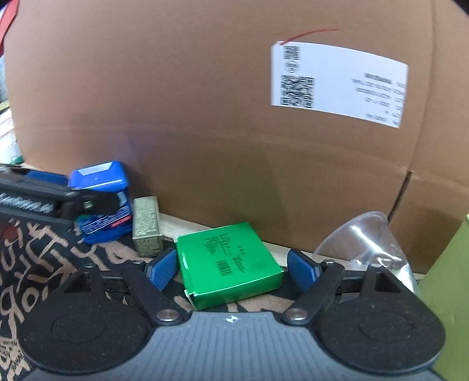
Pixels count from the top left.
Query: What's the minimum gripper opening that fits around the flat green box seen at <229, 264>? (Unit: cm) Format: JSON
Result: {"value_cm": 6.1}
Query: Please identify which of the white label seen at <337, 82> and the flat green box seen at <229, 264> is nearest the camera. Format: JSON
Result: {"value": "white label"}
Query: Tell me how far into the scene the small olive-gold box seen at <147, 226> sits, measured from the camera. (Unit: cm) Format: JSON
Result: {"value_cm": 16.6}
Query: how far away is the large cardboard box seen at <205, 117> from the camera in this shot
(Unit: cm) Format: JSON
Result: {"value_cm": 13.9}
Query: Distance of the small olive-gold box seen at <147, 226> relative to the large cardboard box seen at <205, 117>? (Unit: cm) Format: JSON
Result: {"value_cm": 9.5}
